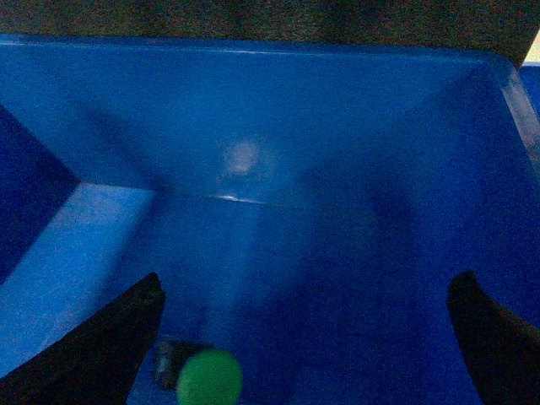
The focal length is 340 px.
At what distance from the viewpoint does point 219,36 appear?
0.255m

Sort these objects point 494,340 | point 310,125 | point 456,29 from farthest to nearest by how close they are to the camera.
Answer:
1. point 310,125
2. point 456,29
3. point 494,340

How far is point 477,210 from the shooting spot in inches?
7.80

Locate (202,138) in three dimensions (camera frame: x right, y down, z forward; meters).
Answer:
(-0.066, -0.063, 0.310)

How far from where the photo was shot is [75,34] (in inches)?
11.01

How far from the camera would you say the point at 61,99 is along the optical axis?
30.9cm

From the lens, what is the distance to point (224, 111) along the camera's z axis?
28.0 cm

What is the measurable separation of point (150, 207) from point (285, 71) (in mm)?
219

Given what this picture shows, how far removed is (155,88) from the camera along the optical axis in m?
0.277

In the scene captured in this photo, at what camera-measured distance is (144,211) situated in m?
0.371

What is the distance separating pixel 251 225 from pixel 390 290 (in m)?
0.146

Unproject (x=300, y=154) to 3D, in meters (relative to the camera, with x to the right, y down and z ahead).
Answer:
(0.023, -0.047, 0.300)

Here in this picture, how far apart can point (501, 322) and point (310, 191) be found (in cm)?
25.9

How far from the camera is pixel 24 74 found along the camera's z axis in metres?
0.295

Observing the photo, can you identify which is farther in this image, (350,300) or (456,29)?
(350,300)

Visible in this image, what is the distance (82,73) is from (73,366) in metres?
0.287

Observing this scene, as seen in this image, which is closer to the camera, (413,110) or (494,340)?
(494,340)
